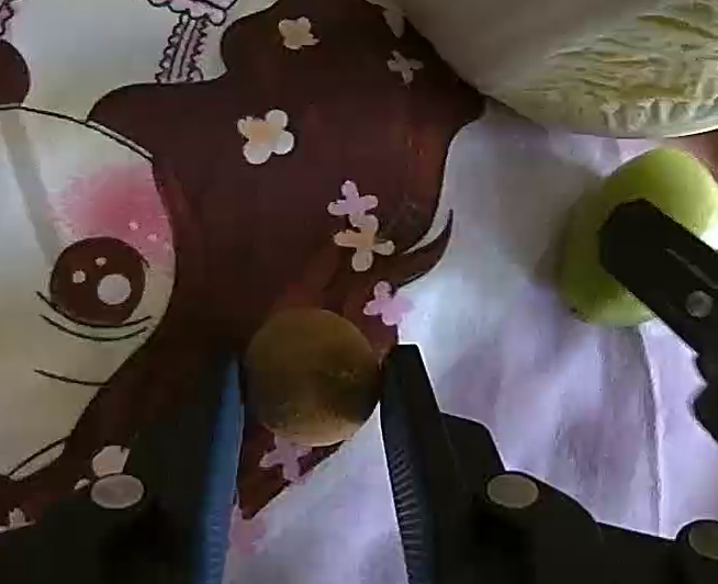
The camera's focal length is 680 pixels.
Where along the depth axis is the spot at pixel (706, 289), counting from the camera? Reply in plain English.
Its depth is about 11.8cm.
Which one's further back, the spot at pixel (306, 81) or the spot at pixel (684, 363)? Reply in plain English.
I'd go with the spot at pixel (684, 363).
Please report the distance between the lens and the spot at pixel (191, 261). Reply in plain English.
Close to 13.7cm.
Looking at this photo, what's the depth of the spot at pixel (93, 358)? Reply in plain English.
It's roughly 12.7cm from the lens.
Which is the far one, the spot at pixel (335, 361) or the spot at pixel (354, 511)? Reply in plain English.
the spot at pixel (354, 511)
